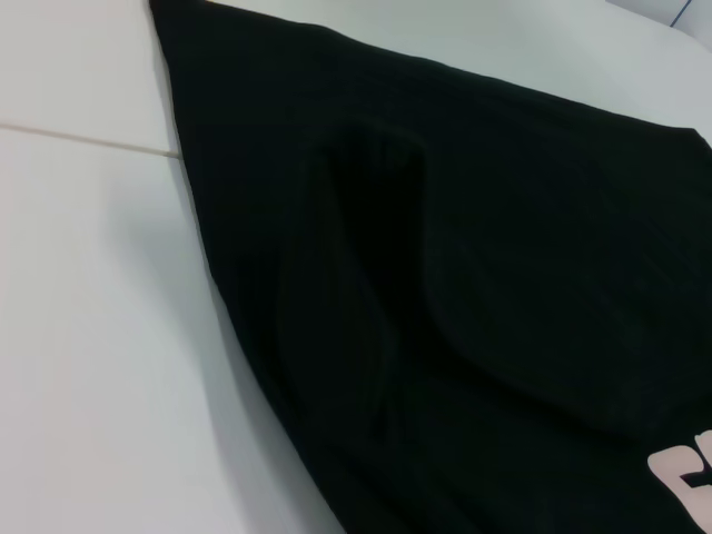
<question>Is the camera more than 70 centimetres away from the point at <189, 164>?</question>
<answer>nope</answer>
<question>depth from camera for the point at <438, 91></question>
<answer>48.4 centimetres</answer>
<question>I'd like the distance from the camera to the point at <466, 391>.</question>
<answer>27.9 centimetres</answer>
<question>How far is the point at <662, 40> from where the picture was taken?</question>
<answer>95.0 centimetres</answer>
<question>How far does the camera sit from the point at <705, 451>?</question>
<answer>31.6 centimetres</answer>
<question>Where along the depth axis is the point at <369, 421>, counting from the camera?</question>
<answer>23.9 centimetres</answer>
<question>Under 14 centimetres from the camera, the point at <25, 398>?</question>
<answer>nope</answer>
